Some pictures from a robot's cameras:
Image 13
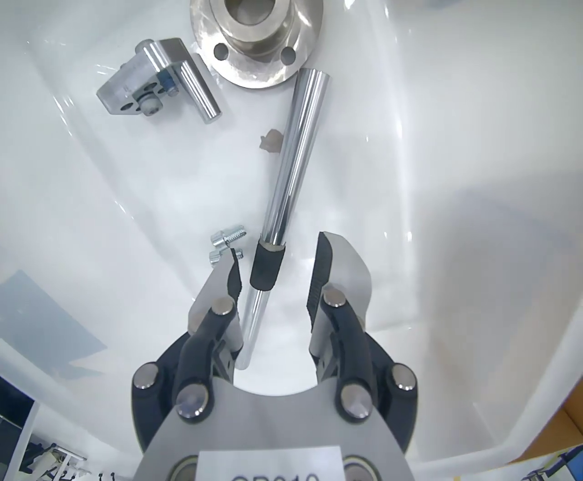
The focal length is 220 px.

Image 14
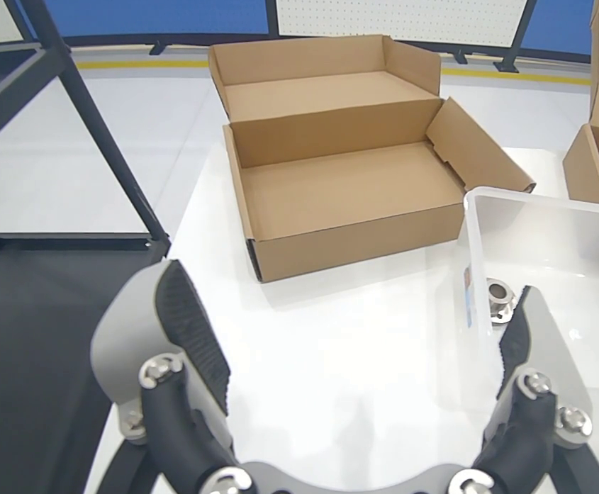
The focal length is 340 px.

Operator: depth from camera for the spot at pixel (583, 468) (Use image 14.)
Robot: The photo places the spot at pixel (583, 468) at a depth of 64mm.
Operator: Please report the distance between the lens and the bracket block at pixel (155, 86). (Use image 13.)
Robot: The bracket block at pixel (155, 86) appears at a camera distance of 93mm.
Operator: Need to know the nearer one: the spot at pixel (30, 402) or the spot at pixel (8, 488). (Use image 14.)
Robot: Between the spot at pixel (30, 402) and the spot at pixel (8, 488), the one that comes first in depth is the spot at pixel (8, 488).
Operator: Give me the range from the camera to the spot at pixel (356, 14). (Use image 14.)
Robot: Along the camera's viewing axis, the spot at pixel (356, 14) is 1783mm out.
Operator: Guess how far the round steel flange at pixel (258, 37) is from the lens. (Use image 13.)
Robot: The camera sees the round steel flange at pixel (258, 37) at a depth of 89mm.
